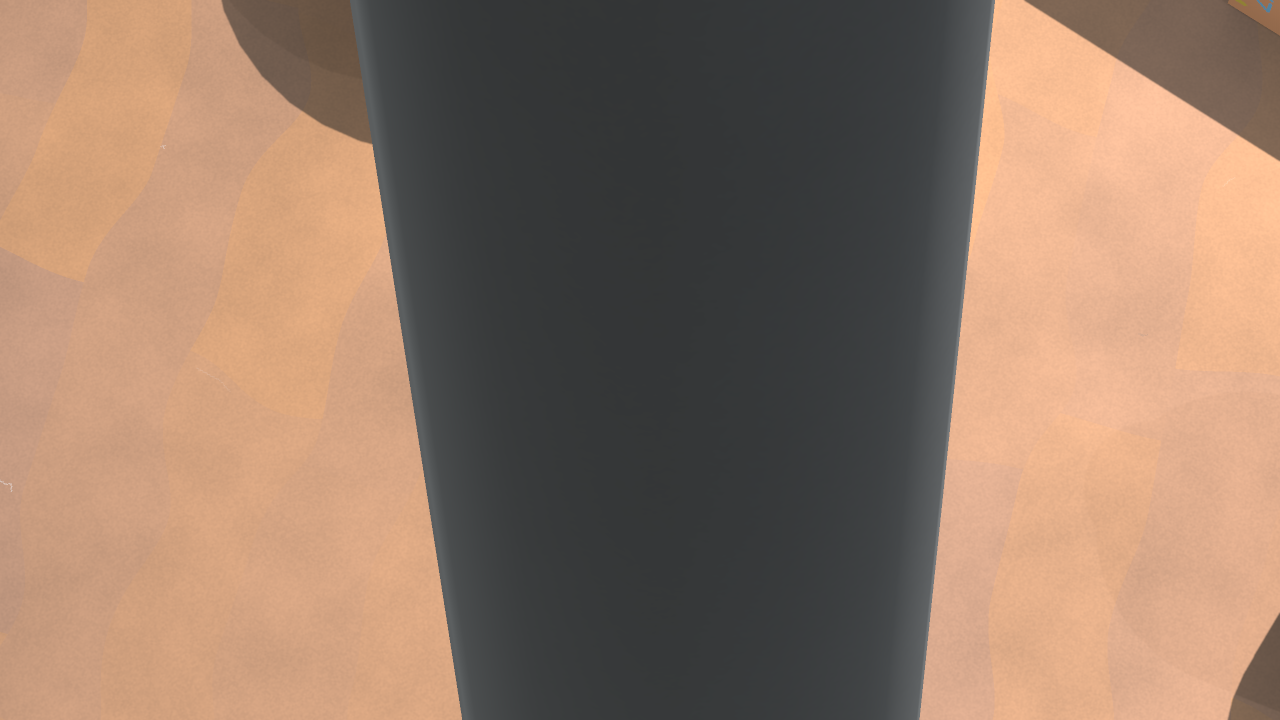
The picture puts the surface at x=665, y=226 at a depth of 23.5 cm.
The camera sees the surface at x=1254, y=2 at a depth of 90.0 cm.
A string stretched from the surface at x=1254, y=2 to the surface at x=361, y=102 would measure 22.8 cm.
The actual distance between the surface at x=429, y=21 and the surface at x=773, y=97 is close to 2.3 cm.
